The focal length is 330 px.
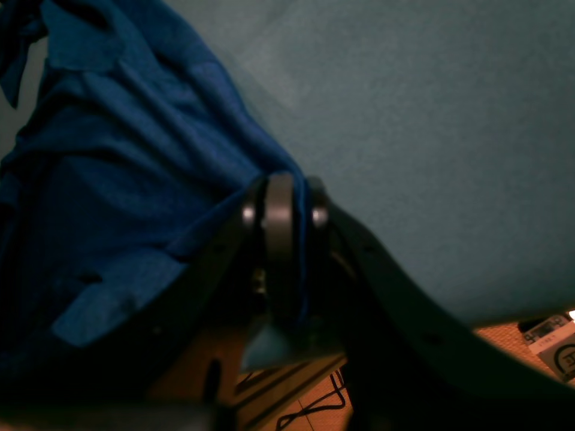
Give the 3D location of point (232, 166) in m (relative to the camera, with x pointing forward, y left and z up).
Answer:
(0.156, 0.026, 0.023)

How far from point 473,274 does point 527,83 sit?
0.234ft

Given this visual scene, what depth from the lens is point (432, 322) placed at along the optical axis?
0.06 meters

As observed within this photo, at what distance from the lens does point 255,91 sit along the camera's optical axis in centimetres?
17.9

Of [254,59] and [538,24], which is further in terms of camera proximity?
[254,59]

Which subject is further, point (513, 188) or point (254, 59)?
point (254, 59)

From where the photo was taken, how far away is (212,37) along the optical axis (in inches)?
7.78

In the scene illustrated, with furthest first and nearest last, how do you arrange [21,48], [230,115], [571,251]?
[21,48], [230,115], [571,251]

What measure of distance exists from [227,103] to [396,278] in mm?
131

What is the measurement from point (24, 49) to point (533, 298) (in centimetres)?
57.6

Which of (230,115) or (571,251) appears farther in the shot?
(230,115)

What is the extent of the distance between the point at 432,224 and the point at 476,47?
7.0cm

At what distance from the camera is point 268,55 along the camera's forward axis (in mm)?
182

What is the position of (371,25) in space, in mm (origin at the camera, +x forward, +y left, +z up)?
(148, -38, 86)

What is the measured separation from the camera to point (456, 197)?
0.415 ft

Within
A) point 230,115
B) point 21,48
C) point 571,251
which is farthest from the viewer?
point 21,48

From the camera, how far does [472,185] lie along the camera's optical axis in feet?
0.40

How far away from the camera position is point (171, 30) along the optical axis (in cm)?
19.4

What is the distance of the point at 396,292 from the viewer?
68 millimetres

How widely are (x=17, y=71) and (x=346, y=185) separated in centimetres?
51.4

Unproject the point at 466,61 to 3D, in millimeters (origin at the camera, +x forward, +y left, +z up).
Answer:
(125, -69, 60)

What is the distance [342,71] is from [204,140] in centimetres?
7.5

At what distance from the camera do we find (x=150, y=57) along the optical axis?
197 millimetres
